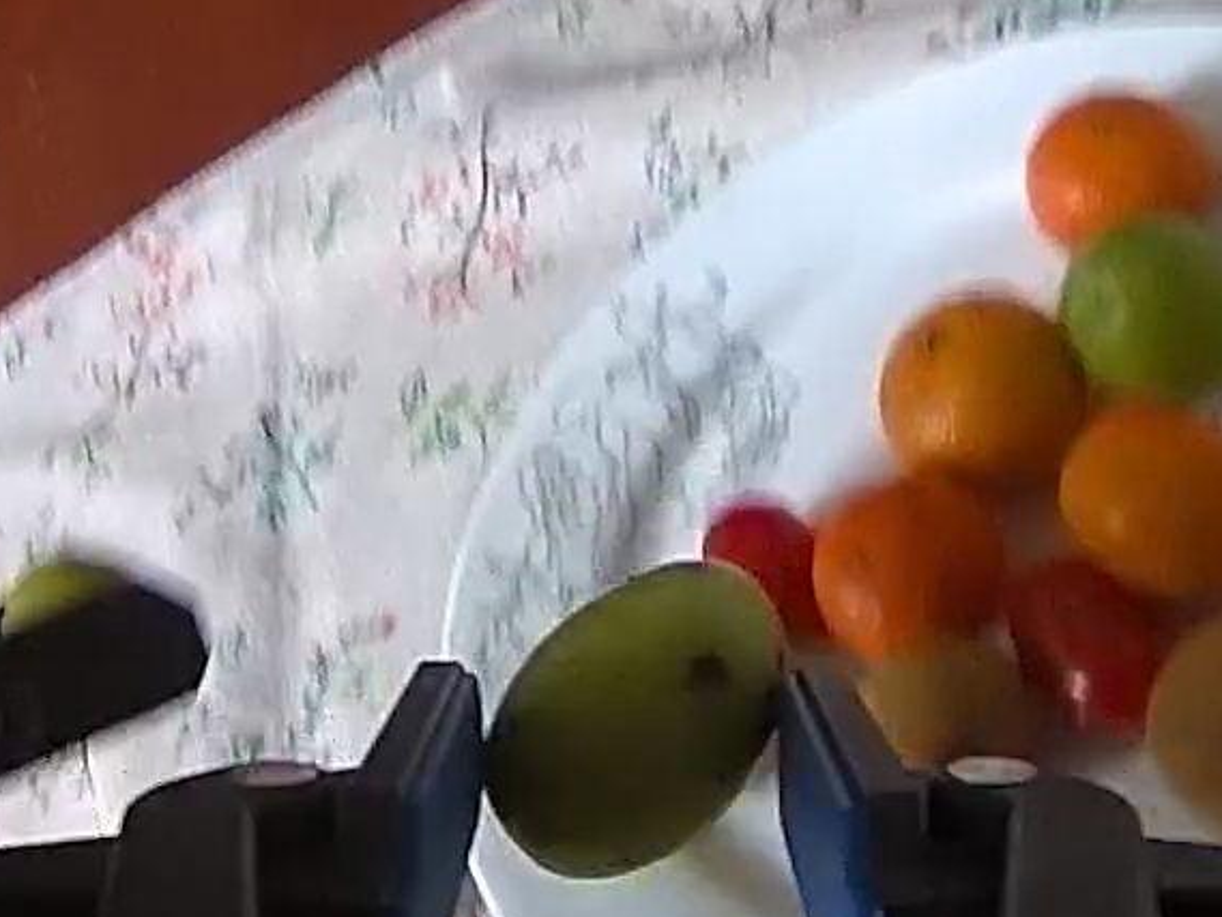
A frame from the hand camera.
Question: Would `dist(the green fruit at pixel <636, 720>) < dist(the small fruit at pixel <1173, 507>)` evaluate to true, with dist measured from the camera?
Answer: yes

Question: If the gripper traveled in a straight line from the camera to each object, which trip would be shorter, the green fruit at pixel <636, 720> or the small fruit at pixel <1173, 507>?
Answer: the green fruit

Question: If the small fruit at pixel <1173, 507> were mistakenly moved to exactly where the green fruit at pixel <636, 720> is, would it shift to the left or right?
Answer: left

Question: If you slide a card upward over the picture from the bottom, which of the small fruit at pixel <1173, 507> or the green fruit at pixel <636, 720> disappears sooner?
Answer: the green fruit

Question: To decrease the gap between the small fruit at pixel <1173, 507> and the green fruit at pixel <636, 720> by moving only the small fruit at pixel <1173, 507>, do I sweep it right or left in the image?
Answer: left

